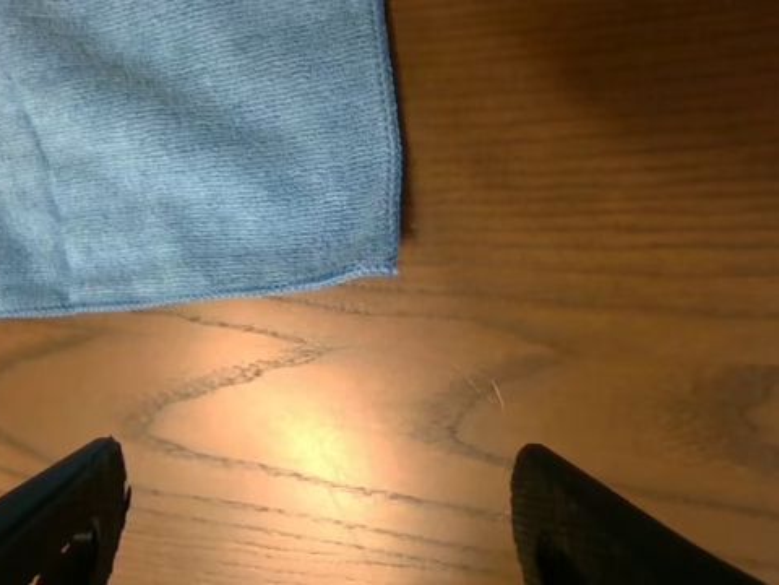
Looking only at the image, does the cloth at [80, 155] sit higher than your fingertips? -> Yes
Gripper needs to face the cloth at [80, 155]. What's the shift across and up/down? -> Left 10 cm / up 3 cm
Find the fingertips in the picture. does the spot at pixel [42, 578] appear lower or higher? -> Lower
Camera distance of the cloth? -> 22 cm
